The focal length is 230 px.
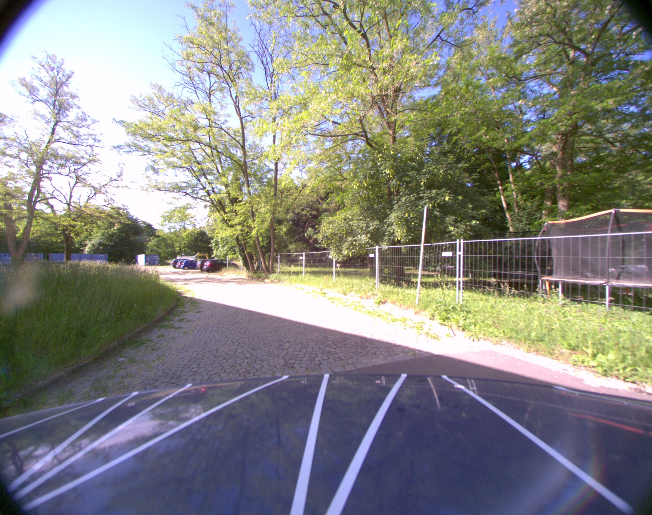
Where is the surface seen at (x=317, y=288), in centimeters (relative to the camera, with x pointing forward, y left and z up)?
(1185, 49, -145)

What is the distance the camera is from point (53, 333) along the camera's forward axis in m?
3.67

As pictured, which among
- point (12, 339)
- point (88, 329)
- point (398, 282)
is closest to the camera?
point (12, 339)

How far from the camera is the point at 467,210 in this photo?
750 cm

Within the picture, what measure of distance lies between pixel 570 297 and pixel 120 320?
14.7 meters

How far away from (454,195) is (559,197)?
9146mm

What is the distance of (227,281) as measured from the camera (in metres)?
17.5

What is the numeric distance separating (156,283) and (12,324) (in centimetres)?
361

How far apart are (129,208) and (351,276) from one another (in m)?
28.7

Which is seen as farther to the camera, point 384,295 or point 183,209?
point 183,209

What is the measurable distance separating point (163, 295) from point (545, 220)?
20068 millimetres

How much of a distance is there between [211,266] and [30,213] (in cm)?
1426

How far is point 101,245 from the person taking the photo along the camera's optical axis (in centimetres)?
5368

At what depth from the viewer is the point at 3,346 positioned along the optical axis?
3500 mm

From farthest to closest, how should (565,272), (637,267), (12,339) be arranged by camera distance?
(565,272) → (637,267) → (12,339)

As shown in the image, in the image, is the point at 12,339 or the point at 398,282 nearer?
the point at 12,339

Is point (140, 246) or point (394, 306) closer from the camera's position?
point (394, 306)

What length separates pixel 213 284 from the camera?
15766 mm

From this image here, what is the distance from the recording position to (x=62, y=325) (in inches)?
157

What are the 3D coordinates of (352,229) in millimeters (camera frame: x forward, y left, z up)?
(10814, -1181, 1456)

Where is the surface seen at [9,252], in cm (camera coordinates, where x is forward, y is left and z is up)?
(1637, 2271, 55)

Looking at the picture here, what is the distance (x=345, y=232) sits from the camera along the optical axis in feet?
33.4

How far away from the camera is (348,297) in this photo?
9.39 meters
